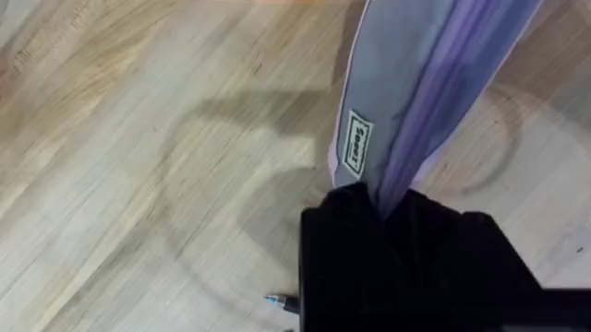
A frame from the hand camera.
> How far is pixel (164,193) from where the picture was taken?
~0.292m.
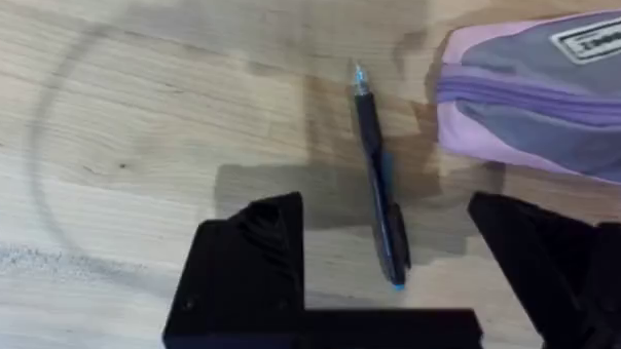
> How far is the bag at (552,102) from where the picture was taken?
~0.161m.
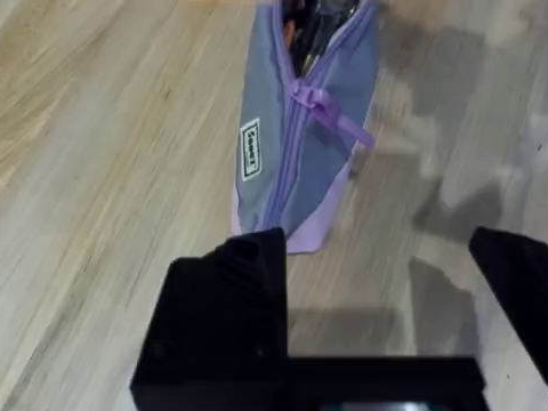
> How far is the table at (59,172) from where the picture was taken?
~0.342m.
